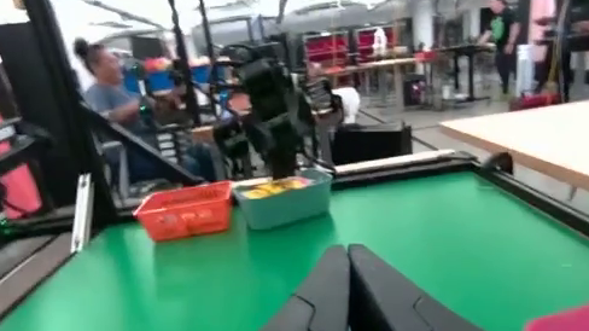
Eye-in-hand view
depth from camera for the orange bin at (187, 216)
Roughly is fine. 69 cm
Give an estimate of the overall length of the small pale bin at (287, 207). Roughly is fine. 16 cm
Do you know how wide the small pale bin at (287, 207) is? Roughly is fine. 8 cm
